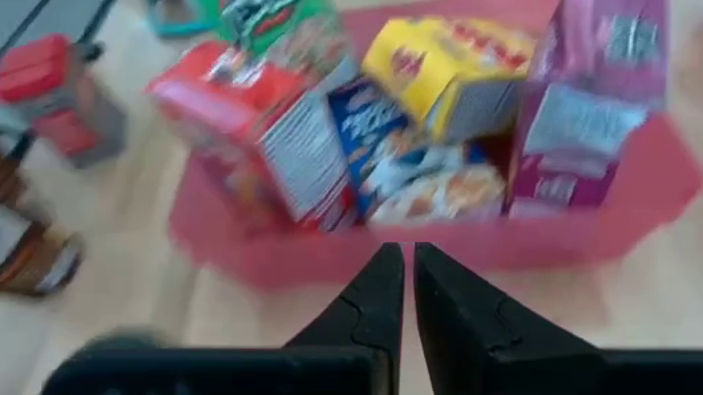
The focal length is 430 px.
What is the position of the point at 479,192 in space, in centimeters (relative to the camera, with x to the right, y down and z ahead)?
(6.7, -0.3, 22.3)

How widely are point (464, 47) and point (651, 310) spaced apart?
0.170 m

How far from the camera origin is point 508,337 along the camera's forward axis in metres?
0.061

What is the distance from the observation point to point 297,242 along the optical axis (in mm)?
205

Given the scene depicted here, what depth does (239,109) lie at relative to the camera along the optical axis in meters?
0.173

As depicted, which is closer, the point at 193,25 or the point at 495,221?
the point at 495,221

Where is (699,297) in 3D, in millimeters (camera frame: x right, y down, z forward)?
(179, 51, 216)

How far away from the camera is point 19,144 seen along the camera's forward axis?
0.385 meters

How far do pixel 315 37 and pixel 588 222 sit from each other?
0.615 ft

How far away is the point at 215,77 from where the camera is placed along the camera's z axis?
7.37 inches

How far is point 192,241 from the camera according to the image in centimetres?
22.4

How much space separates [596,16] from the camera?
17.1 centimetres

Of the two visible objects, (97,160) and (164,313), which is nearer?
(164,313)

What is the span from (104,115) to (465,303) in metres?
0.358

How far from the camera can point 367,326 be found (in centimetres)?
6.4

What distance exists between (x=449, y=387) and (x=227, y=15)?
0.259m

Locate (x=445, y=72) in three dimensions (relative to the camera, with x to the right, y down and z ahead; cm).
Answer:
(4.8, -6.4, 21.7)

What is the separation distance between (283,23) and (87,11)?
1.260 feet

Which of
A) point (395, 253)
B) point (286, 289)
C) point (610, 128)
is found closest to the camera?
point (395, 253)

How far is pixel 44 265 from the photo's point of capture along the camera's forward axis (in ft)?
0.895

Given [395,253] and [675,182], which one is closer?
[395,253]

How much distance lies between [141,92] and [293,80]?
0.284 m

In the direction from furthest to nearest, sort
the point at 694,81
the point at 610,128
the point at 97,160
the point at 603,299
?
1. the point at 97,160
2. the point at 694,81
3. the point at 603,299
4. the point at 610,128
